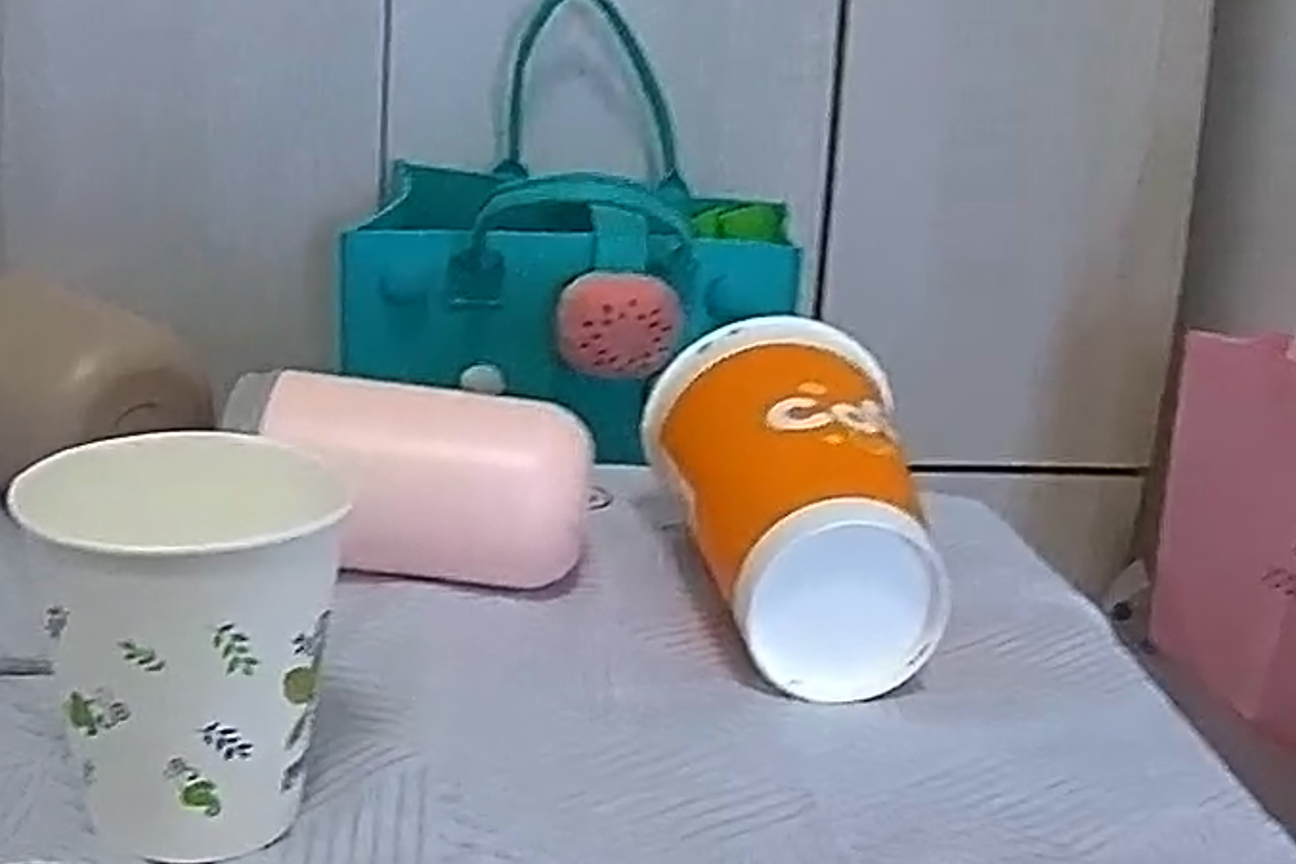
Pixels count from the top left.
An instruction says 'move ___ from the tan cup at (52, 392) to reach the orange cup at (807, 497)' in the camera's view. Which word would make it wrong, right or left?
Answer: left
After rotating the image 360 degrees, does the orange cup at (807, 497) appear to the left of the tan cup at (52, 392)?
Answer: no
